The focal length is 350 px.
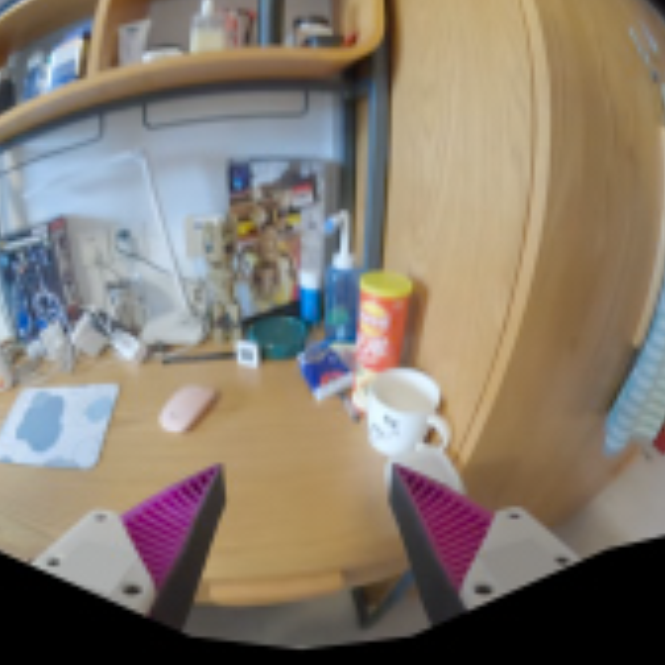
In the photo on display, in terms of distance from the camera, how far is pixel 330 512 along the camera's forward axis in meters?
0.39

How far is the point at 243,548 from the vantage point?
331 millimetres

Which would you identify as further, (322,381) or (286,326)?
(286,326)

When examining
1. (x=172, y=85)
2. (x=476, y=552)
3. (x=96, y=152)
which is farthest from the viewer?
(x=96, y=152)

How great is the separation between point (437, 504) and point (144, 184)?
79.3 centimetres

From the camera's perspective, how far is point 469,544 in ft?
0.28

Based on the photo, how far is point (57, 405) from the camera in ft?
1.60

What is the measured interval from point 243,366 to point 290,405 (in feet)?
0.48

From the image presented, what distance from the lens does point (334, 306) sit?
67.8cm

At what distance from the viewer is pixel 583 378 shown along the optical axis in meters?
0.38

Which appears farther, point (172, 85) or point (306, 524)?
point (172, 85)

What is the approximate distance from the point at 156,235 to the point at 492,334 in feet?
2.32

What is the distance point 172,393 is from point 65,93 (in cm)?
55.8

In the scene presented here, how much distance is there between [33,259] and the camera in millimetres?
557

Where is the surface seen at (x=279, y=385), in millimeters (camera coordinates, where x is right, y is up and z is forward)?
(-93, -94, 599)

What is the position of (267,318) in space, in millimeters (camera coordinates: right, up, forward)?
(-139, 30, 735)

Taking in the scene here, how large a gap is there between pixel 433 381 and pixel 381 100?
454 millimetres

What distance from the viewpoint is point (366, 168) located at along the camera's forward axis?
54.9 cm

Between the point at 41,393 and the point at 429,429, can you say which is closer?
the point at 429,429

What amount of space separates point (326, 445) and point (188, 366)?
12.92 inches

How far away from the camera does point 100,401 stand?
1.700 ft

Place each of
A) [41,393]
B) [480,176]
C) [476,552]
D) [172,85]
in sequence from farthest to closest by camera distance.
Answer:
[41,393] > [172,85] > [480,176] > [476,552]

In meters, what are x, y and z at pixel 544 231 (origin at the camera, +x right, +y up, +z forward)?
(0.192, 0.089, 0.258)
